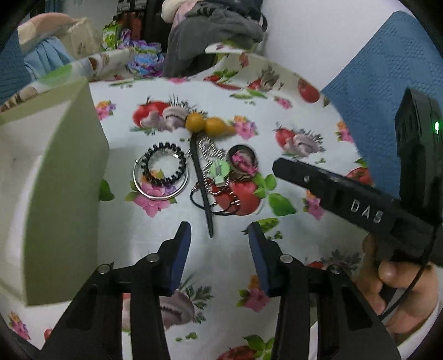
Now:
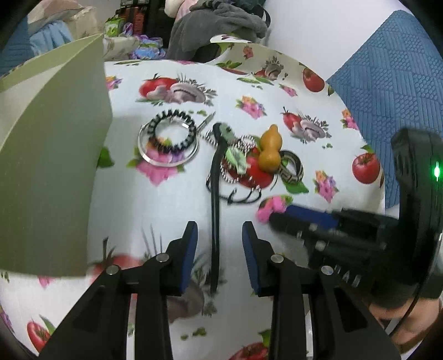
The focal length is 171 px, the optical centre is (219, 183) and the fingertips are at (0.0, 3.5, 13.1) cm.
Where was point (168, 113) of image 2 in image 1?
[159, 146]
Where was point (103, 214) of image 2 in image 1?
[108, 242]
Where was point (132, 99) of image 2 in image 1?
[126, 127]
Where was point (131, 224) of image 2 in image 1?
[132, 252]
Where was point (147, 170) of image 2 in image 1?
[143, 203]
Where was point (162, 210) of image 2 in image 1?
[158, 239]
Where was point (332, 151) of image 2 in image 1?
[325, 167]
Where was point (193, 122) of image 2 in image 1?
[183, 154]
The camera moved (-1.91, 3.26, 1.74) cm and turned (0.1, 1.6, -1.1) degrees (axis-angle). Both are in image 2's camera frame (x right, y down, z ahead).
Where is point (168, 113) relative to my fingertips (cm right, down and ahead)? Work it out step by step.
In image 1: (159, 146)
Lens distortion: too large to triangulate
Depth by eye ≈ 17.3 cm
Right of the camera ≈ -5.7 cm
Down from the camera ≈ -7.8 cm
Offset = (right, down, depth) − fingertips = (-5.7, -7.8, 17.3) − (0.0, 3.5, 13.1) = (-5.7, -11.3, 4.2) cm
Would the fingertips close on that exact spot? no
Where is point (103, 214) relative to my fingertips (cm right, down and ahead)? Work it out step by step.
In image 1: (108, 242)
Lens distortion: too large to triangulate
Depth by eye ≈ 12.3 cm
Right of the camera ≈ -10.1 cm
Down from the camera ≈ 2.6 cm
Offset = (right, down, depth) − fingertips = (-10.1, 2.6, 12.3) − (0.0, 3.5, 13.1) = (-10.1, -0.9, -0.8) cm
Would the fingertips close on that exact spot? no
